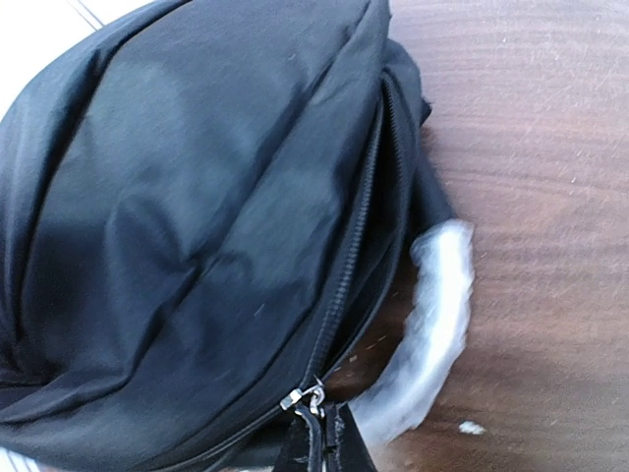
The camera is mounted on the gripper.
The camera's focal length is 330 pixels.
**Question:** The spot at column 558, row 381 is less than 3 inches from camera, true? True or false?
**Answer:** false

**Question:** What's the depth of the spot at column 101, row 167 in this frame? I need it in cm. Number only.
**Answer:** 10.6

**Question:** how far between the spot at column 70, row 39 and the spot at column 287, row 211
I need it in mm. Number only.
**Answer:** 846

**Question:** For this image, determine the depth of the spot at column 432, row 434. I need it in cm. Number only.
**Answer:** 10.7

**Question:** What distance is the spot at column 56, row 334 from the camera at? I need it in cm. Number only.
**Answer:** 8.9

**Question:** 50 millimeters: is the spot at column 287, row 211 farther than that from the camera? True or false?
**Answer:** true

